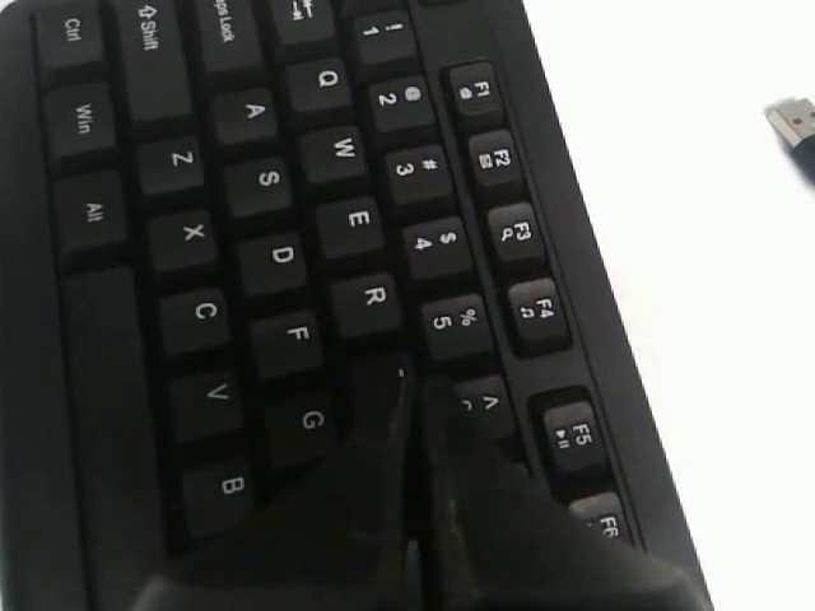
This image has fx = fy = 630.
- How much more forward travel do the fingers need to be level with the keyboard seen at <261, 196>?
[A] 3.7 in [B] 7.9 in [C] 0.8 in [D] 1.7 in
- D
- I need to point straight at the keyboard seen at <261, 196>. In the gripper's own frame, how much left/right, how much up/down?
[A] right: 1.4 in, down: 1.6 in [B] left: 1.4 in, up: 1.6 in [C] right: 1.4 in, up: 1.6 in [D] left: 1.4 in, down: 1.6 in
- B
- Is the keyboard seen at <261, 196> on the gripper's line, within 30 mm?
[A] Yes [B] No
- B
